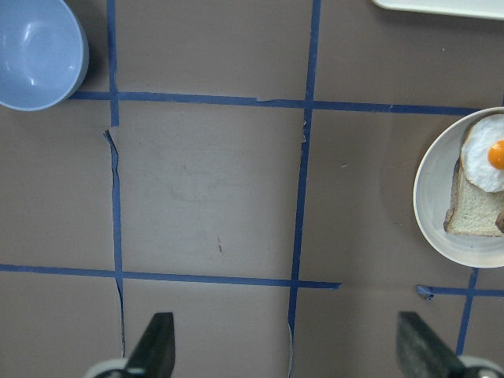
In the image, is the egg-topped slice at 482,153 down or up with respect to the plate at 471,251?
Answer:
up
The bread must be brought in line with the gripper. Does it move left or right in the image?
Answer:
left
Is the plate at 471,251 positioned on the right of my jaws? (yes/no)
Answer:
yes
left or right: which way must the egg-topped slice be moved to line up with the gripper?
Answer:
left
